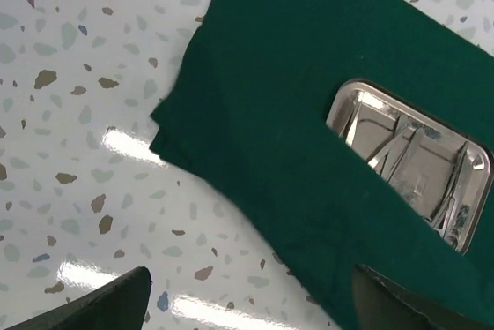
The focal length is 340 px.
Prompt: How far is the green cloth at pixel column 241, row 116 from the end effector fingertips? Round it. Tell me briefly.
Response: Distance is 0.27 m.

